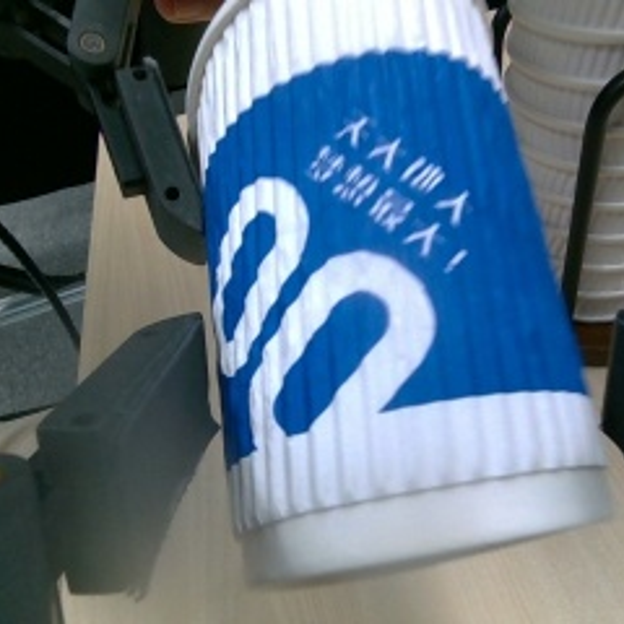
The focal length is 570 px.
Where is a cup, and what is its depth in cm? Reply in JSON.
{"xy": [414, 448], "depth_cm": 6.9}
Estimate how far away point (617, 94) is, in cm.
16.4
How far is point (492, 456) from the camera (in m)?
0.07
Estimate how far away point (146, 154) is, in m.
0.12
